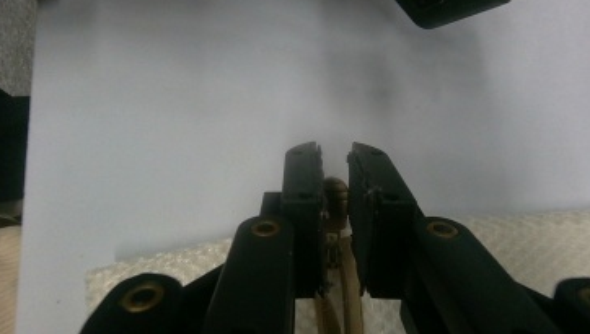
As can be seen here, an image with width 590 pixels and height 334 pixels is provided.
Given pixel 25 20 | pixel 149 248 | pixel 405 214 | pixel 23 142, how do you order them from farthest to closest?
pixel 25 20 → pixel 23 142 → pixel 149 248 → pixel 405 214

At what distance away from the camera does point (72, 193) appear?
131 mm

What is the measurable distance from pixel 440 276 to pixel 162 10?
5.72 inches

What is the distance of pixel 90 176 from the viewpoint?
133mm

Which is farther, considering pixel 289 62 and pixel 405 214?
pixel 289 62

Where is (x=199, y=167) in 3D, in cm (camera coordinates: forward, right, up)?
(13.3, -3.6, 0.0)

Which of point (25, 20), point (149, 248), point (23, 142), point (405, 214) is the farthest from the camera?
point (25, 20)

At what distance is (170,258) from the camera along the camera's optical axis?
0.401ft

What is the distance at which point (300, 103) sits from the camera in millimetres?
137

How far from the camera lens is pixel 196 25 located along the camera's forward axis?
144mm

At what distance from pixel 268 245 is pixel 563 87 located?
0.141 meters

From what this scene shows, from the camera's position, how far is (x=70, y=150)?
13.4 centimetres

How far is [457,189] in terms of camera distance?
130mm

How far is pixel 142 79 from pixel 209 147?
40 millimetres

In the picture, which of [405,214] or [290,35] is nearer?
[405,214]

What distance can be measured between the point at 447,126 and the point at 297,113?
2.28 inches

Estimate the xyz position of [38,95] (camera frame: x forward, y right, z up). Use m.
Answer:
(0.139, -0.101, 0.028)

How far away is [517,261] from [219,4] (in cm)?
15.0

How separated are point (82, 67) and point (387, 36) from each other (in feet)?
0.406

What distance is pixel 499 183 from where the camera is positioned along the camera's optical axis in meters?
0.131

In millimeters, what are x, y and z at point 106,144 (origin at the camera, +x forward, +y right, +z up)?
(135, -72, 9)

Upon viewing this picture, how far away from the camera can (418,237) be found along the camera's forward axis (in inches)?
2.56

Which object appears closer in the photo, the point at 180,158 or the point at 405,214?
the point at 405,214
